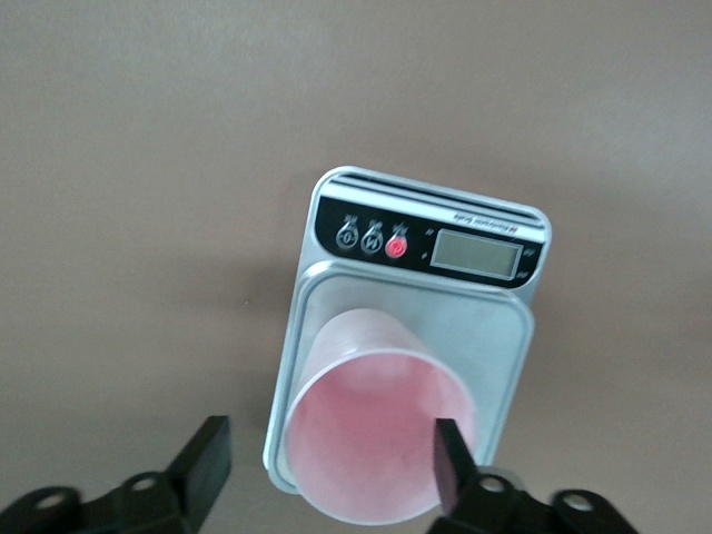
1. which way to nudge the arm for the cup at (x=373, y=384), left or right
That's right.
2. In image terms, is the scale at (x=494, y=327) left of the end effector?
No
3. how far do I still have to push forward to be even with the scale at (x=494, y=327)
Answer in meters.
Something like 0.097 meters.
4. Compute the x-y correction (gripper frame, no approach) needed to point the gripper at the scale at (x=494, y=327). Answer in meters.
It's 0.091 meters right and 0.020 meters up in the gripper's frame.
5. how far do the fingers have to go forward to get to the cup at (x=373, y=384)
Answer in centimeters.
9.8 centimeters in the pointing direction.
